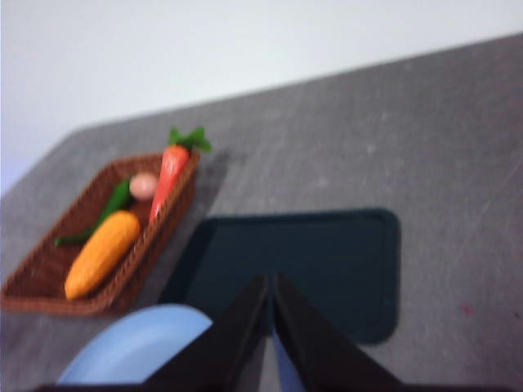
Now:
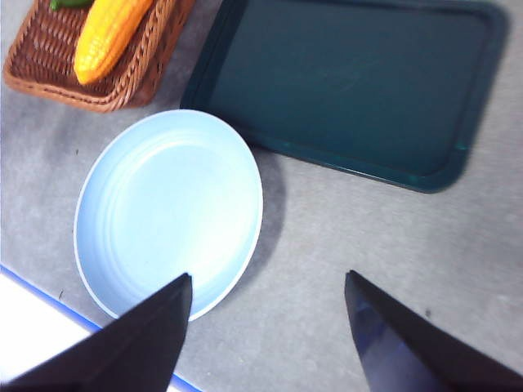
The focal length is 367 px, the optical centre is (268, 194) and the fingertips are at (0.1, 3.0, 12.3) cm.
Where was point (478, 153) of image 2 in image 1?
[403, 306]
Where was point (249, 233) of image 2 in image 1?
out of view
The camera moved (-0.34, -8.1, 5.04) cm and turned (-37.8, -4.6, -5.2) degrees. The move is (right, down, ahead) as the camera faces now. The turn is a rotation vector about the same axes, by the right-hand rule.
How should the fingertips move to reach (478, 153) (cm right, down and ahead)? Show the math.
In image 1: (403, 306)
Lens distortion: small
With the camera's turn undone = (403, 306) rotated by (37.8, 4.6, 5.2) degrees = (441, 69)
Parallax in y = 69 − 153 = -84 px
Pixels from centre = 69 − 194 = -125 px
Depth = (focal length × move down − pixels from centre × move ahead) / parallax = (367 × (-8.1) − (-125) × 5.04) / (-84) = (-2972.7 − (-630)) / (-84) = -2342.7 / (-84) = 27.9 cm
Right of the camera ≈ 15.8 cm
Down from the camera ≈ -3.2 cm
Offset = (right, down, depth) − fingertips = (15.8, -3.2, 27.9) − (0.1, 3.0, 12.3) = (15.7, -6.2, 15.6) cm
Between the fingers? no
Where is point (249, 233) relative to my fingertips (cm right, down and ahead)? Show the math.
In image 1: out of view, so can't triangulate
Depth ≈ 31.5 cm
Right of the camera = (x − centre x) × depth / focal length = (249 − 268) × 31.5 / 367 = -1.6 cm
Down from the camera = (y − centre y) × depth / focal length = (233 − 194) × 31.5 / 367 = 3.3 cm
Offset = (right, down, depth) − fingertips = (-1.6, 3.3, 31.5) − (0.1, 3.0, 12.3) = (-1.7, 0.3, 19.2) cm
Between the fingers? no
